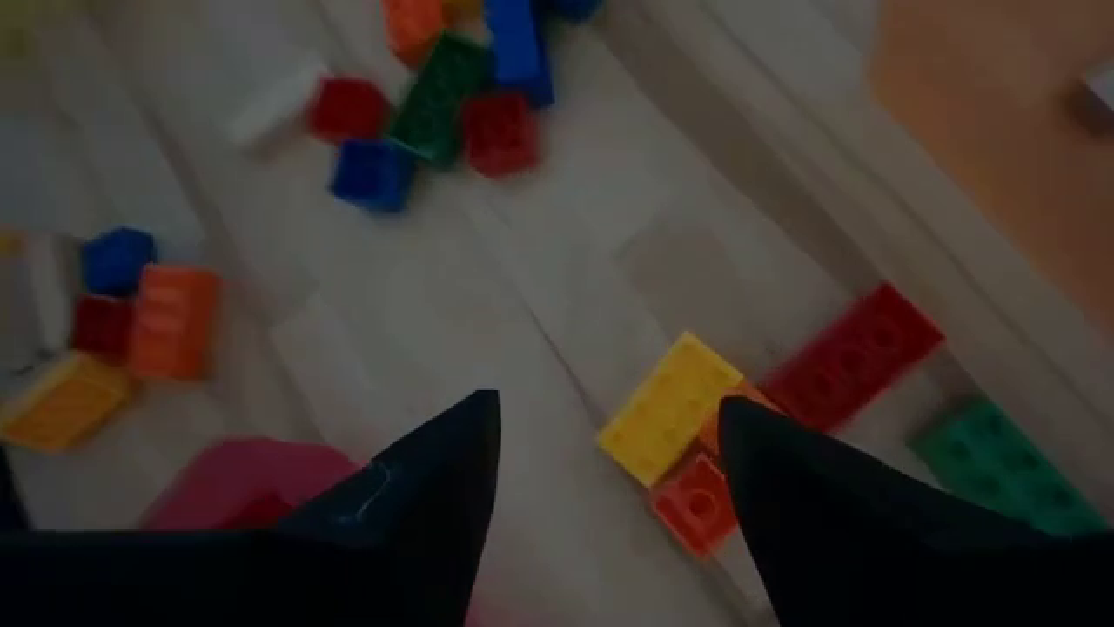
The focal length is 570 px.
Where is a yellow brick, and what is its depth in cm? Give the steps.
Location: (669, 406)
Edge pixels: (619, 466), (717, 355)
Size in pixels = √((717 − 619)² + (466 − 355)²) = 148 px
True size ≈ 6.4 cm
Distance from the camera = focal length × true size / size in pixels = 570 × 6.4 / 148 = 24.6 cm
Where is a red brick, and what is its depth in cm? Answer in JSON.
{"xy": [853, 356], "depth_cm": 23.0}
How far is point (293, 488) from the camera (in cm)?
24.9
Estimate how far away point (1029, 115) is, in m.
0.243
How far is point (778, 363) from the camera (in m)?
0.256
